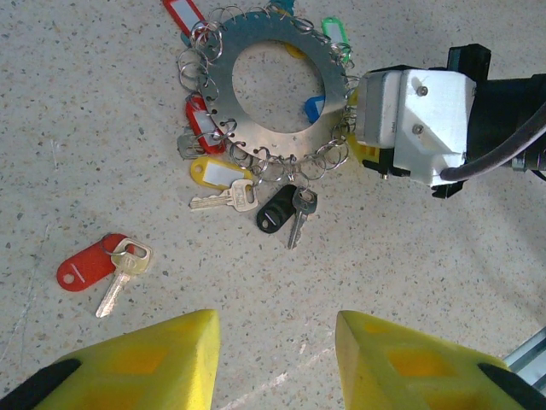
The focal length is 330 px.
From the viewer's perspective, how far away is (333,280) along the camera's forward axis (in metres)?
0.278

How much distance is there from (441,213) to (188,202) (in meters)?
0.251

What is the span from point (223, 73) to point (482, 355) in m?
0.262

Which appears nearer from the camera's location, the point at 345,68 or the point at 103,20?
the point at 103,20

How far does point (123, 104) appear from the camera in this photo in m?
0.243

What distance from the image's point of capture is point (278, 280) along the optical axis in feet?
0.856

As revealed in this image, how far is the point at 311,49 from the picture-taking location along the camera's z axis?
0.305 meters

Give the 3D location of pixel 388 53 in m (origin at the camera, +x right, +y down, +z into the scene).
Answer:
(0.124, -0.162, 0.353)

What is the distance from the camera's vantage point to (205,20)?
279mm

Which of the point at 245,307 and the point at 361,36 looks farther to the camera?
the point at 361,36

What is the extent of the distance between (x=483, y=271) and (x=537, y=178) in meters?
0.161

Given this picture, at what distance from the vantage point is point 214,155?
26.0 centimetres

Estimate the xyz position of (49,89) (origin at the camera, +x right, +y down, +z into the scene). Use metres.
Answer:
(-0.154, -0.080, 0.227)

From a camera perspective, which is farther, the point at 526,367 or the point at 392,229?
the point at 526,367

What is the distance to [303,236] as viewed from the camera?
276mm

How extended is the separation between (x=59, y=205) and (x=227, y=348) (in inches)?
5.90

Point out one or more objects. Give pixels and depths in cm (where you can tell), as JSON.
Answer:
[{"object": "loose red key", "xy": [107, 267], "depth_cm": 21.7}, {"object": "keyring", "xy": [277, 143]}]

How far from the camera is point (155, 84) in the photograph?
25.5 cm
